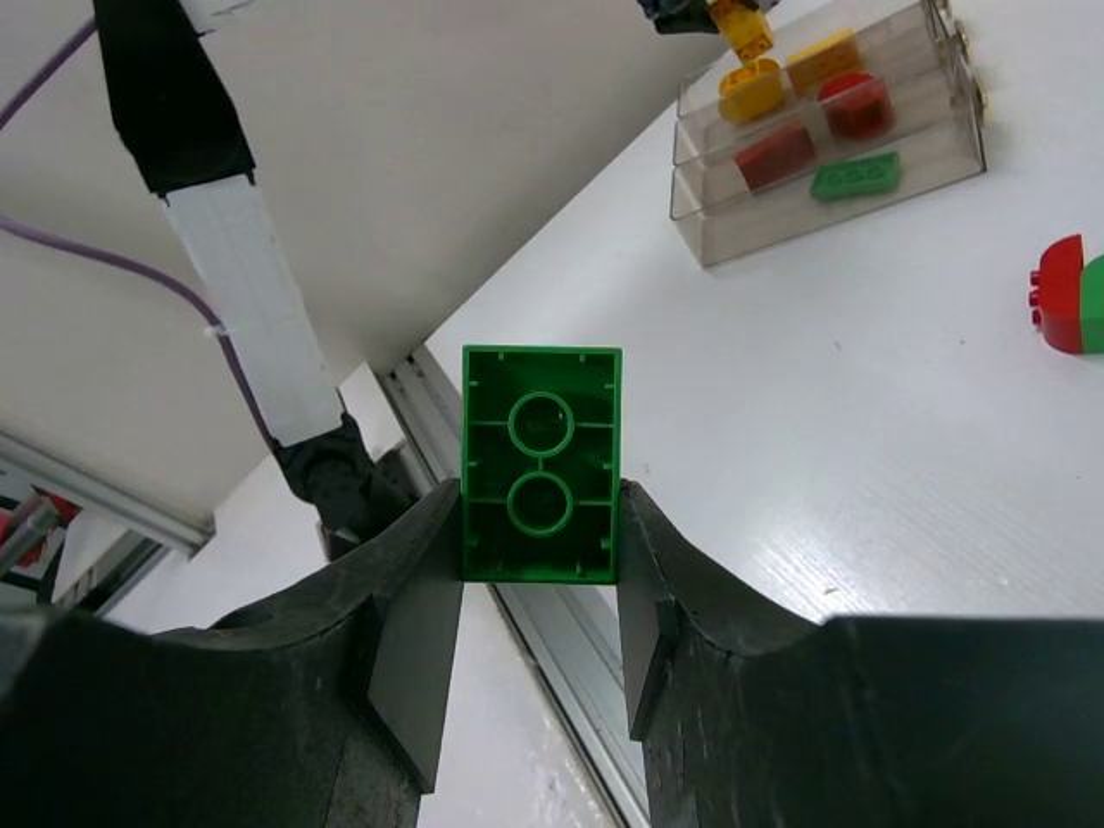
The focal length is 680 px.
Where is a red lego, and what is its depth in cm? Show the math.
Pixel: (787, 150)
Edge pixels: (743, 172), (809, 139)
Span in the image = √((809 - 743)² + (172 - 139)²) = 74 px
True span ≈ 6.0 cm
Depth = focal length · true span / span in the image = 680 · 6.0 / 74 = 55.1 cm
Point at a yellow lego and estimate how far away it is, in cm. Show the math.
Pixel: (752, 94)
Edge pixels: (718, 108), (781, 77)
Span in the image = √((781 - 718)² + (108 - 77)²) = 70 px
True span ≈ 6.4 cm
Depth = focal length · true span / span in the image = 680 · 6.4 / 70 = 62.2 cm
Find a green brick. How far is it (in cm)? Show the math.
Pixel: (542, 406)
Edge pixels: (538, 582), (542, 349)
Span in the image = √((542 - 538)² + (582 - 349)²) = 233 px
True span ≈ 4.8 cm
Depth = focal length · true span / span in the image = 680 · 4.8 / 233 = 14.0 cm
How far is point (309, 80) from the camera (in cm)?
67.6
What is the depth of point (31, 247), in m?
0.635
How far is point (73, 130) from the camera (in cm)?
60.3
